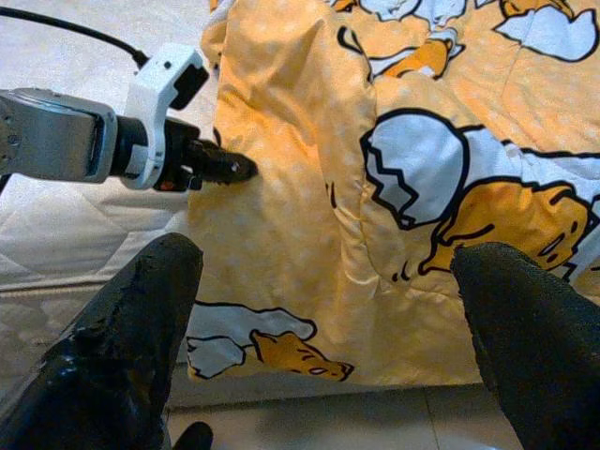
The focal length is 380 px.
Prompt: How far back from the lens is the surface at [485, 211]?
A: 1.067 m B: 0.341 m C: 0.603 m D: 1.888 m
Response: B

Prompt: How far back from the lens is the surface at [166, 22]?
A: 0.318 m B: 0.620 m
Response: B

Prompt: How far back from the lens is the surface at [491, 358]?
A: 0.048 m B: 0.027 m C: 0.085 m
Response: C

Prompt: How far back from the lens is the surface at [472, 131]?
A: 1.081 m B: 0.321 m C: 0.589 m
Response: B

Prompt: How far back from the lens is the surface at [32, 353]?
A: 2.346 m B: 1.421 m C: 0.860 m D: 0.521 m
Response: D

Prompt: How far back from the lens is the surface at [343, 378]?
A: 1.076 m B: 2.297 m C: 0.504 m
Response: C

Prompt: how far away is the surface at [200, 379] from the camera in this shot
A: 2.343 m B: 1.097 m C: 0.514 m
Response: C

